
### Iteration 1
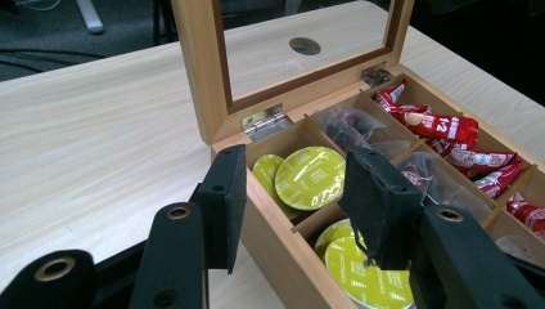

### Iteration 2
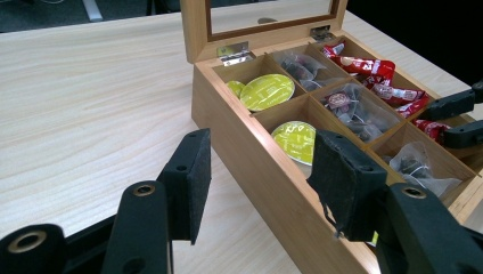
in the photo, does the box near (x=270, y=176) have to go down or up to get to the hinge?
Up.
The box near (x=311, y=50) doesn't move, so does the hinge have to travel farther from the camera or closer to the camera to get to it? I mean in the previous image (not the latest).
Farther.
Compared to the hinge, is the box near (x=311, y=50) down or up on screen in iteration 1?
Up.
